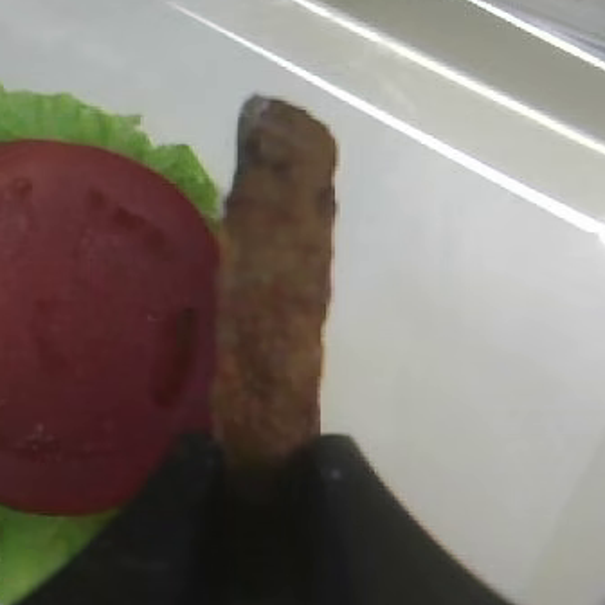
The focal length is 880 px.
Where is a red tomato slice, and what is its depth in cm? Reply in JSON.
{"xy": [36, 301], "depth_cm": 20.0}
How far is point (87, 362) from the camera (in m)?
0.202
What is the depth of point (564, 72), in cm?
22.3
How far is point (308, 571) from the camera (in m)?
0.111
